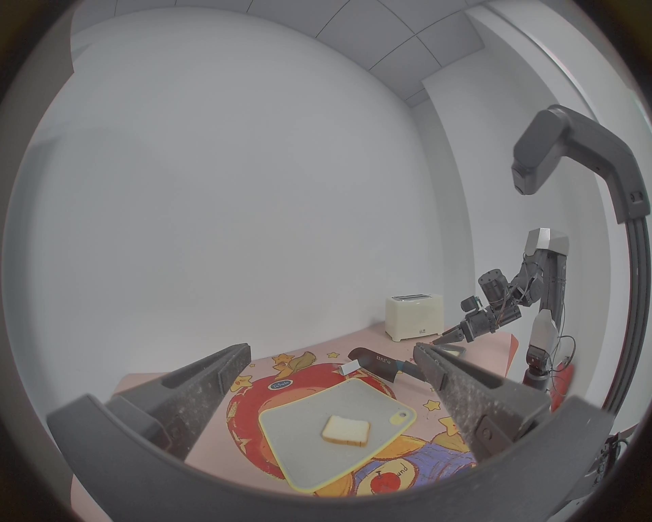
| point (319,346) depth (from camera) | 60.5 centimeters |
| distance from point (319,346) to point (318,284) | 22.9 centimeters |
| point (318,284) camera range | 67.4 centimeters |
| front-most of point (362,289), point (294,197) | point (294,197) |
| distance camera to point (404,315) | 62.0 centimeters |
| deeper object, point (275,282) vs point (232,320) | point (275,282) |
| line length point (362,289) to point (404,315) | 24.3 centimeters |
